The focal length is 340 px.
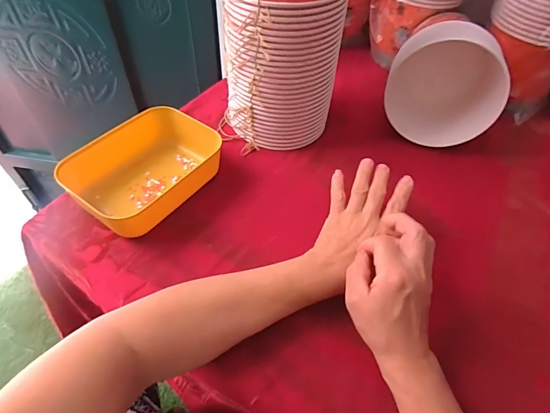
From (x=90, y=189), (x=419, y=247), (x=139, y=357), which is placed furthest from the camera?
(x=90, y=189)

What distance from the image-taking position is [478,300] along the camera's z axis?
42.6cm

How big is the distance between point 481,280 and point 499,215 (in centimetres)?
11.4

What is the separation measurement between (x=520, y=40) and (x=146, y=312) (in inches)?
26.93

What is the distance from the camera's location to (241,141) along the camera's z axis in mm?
561

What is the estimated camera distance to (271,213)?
47.1cm

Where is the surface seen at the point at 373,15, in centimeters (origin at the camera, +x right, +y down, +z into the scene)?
(19.3, -37.4, 67.6)

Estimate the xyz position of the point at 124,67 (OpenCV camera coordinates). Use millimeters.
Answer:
(-325, -301, 745)

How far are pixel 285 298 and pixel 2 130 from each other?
1.059 metres

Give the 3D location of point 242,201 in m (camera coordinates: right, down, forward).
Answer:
(-0.046, -0.008, 0.486)

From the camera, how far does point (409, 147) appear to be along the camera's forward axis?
22.49 inches

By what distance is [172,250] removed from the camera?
1.420 ft

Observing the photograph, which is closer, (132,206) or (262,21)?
(262,21)

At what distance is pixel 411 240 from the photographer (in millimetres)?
331

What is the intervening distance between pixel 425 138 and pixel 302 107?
207mm

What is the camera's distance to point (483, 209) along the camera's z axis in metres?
0.500

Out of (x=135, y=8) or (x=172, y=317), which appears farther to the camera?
(x=135, y=8)

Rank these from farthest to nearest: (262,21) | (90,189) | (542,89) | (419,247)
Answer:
(542,89), (90,189), (262,21), (419,247)

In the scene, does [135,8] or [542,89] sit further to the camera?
[135,8]

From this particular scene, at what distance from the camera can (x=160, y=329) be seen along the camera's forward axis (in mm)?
301

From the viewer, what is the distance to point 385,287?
1.012 ft

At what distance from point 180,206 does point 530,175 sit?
544 mm

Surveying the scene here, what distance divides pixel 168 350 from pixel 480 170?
1.723 feet
